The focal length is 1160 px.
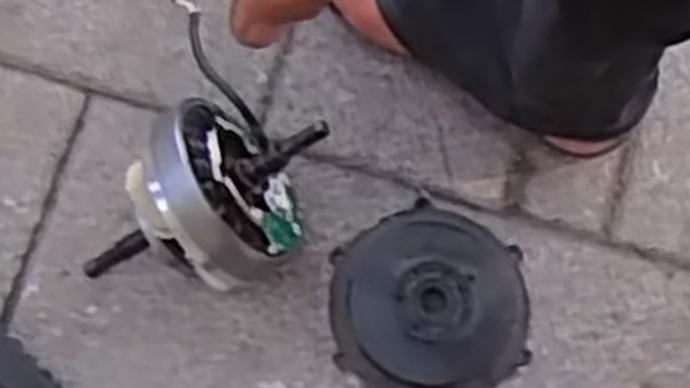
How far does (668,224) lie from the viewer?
81.8cm

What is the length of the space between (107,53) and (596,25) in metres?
0.36

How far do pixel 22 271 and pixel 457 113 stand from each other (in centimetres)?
31.9

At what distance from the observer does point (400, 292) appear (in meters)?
0.77

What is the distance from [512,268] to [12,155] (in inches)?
13.77

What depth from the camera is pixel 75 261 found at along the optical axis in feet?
2.55

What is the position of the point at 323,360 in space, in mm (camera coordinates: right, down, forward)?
(-15, 111, 781)

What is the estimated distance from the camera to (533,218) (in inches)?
32.08

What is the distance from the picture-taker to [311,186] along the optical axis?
80.1cm

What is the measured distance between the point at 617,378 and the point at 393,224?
17.9 cm

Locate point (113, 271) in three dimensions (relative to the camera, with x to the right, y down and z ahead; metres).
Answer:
(-0.156, 0.052, 0.777)

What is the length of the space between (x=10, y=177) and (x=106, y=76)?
9.6cm

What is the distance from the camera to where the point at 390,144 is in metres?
0.81

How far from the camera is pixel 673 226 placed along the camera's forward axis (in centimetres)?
81.8

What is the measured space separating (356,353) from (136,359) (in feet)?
0.48

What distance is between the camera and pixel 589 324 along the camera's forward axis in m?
0.80

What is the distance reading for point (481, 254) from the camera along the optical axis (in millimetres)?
790

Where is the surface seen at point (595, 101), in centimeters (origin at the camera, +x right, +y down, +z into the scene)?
(15.5, -5.8, 73.0)
